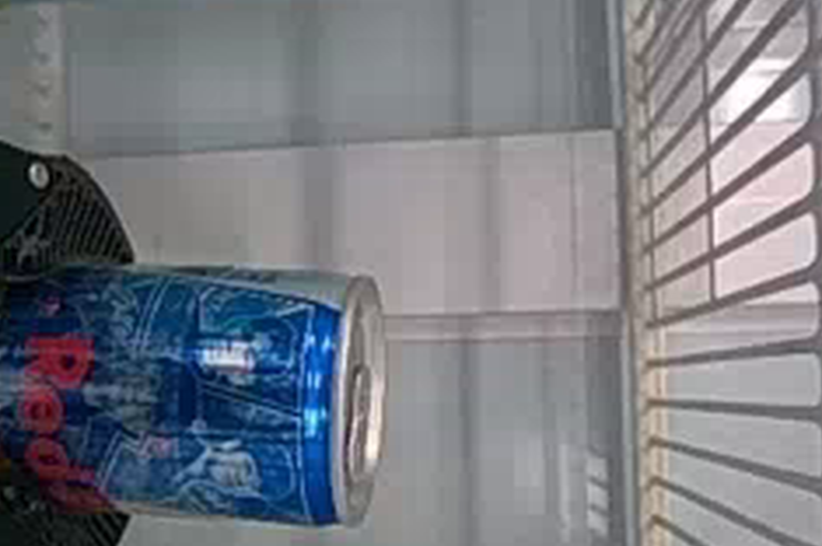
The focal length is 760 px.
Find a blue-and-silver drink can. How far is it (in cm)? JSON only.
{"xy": [173, 386], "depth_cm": 13.8}
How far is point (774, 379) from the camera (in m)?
0.351
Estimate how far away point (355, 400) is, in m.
0.146
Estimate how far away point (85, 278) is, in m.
0.153
